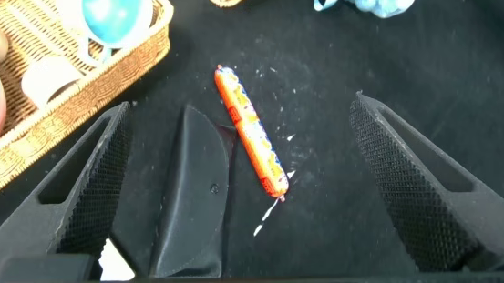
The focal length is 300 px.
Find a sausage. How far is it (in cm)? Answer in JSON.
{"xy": [251, 133], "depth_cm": 33.1}
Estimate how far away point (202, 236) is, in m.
0.277
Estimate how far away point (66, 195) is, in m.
0.081
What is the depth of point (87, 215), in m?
0.079
